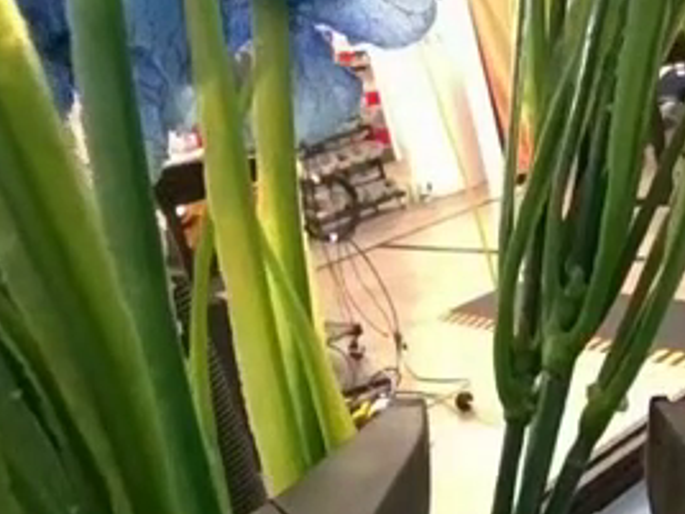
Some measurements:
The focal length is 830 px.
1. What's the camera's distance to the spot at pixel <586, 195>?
About 9.9 cm.
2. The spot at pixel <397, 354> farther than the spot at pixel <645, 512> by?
About 307.3 cm.
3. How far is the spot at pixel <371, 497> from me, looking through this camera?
About 7.5 cm.
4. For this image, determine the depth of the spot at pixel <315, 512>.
About 7.3 cm.
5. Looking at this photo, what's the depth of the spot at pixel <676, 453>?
About 8.7 cm.
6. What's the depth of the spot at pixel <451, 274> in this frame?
About 410.3 cm.
